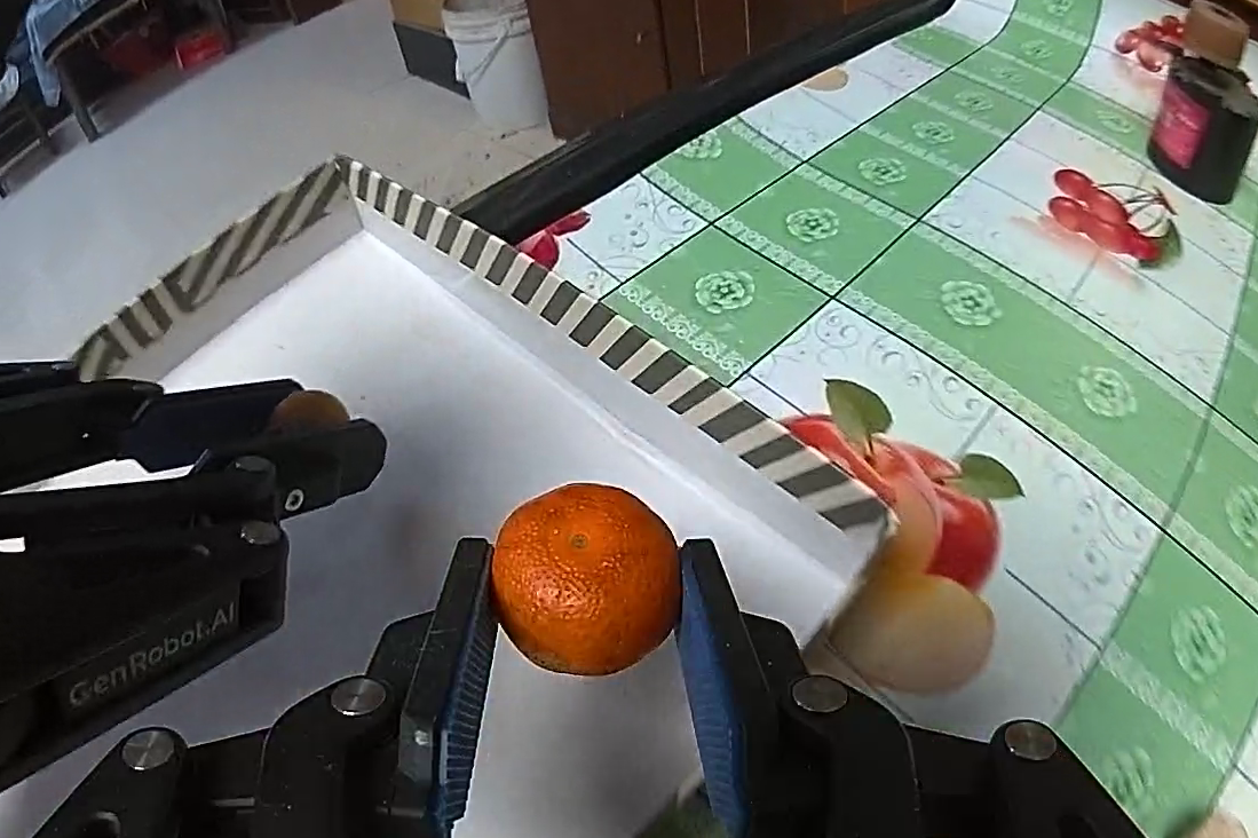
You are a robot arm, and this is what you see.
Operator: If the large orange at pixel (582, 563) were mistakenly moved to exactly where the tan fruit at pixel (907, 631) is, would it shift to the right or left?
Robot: Right.
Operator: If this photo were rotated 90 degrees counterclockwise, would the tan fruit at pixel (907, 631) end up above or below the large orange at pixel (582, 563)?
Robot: Above.
